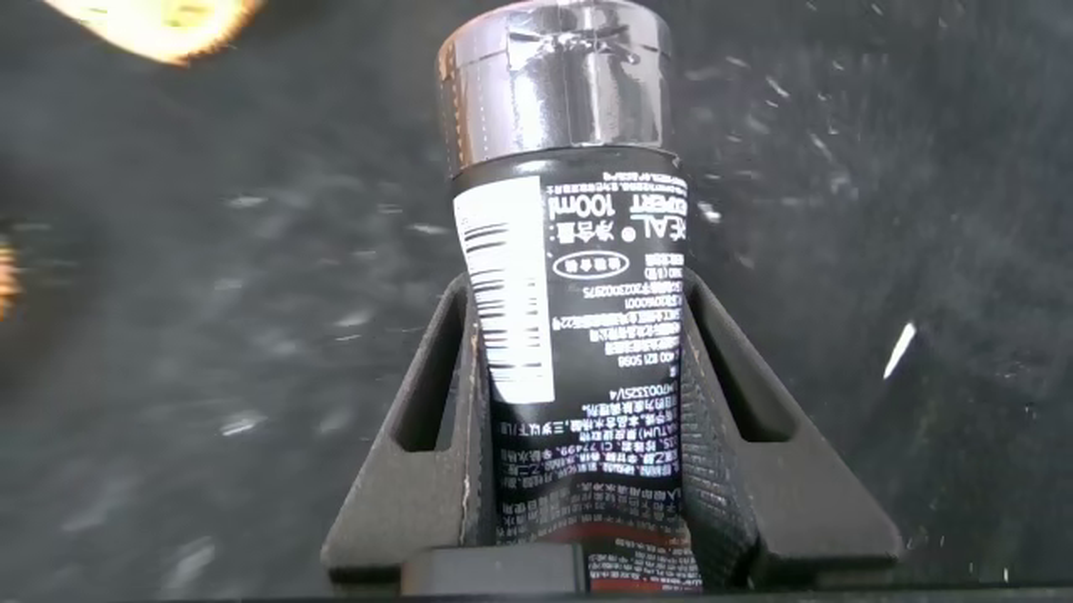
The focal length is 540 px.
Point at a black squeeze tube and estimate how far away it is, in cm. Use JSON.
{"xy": [567, 183], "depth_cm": 8.7}
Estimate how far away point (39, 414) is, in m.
0.17
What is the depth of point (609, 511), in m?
0.09
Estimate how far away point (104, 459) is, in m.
0.17
